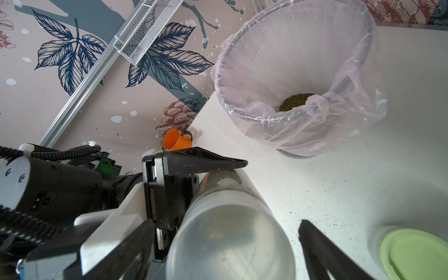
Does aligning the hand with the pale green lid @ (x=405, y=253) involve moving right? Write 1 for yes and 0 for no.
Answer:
1
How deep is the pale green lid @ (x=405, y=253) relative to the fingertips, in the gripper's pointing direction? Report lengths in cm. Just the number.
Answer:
6.0
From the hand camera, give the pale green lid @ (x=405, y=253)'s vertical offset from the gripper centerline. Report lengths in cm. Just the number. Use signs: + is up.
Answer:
-13.0
